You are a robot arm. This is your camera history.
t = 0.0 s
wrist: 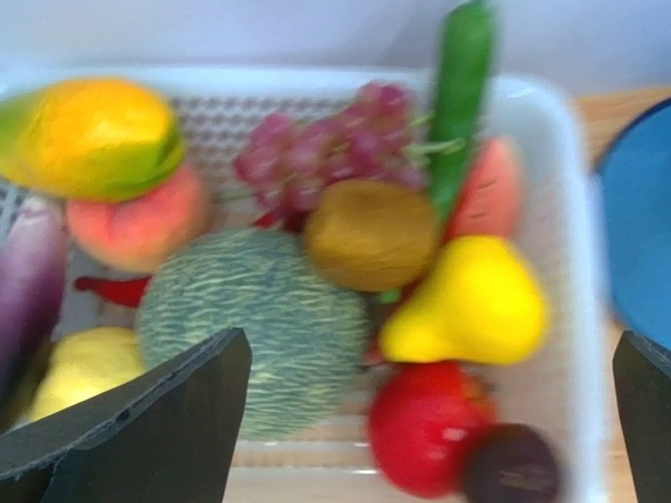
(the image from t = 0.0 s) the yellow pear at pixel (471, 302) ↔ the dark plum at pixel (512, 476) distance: 84 mm.
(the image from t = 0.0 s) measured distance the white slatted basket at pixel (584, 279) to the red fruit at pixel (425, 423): 113 mm.
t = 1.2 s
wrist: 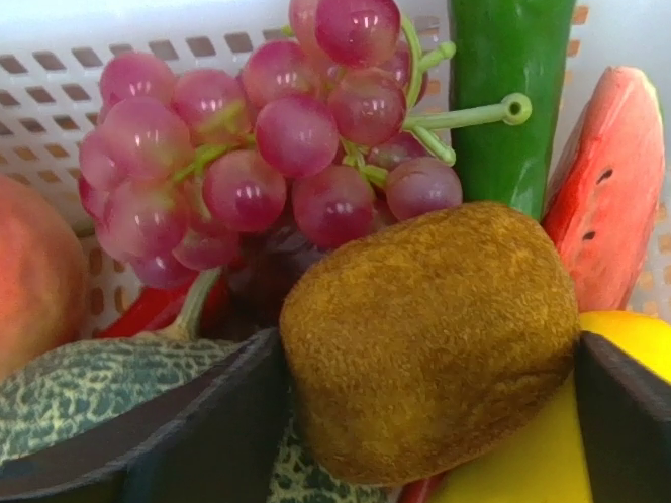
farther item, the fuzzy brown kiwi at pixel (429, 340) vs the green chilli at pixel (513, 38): The green chilli.
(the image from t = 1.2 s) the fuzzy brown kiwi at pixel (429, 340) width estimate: 57 mm.
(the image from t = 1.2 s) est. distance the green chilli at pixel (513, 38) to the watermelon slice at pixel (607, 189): 53 mm.
